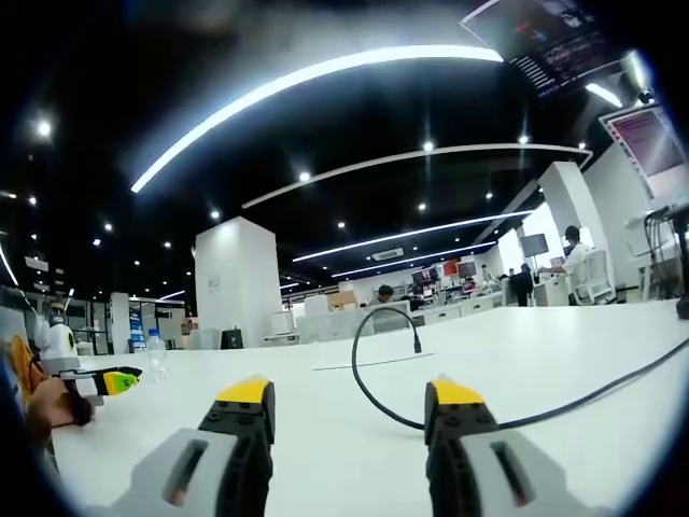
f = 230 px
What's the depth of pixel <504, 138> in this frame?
Roughly 240.1 centimeters.

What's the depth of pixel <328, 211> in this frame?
Roughly 424.3 centimeters.

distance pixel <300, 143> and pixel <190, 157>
Roughly 145.2 centimeters.

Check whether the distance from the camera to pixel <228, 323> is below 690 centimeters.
Yes.

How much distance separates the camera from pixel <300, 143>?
Roughly 246.9 centimeters.

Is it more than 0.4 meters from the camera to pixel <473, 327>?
Yes.

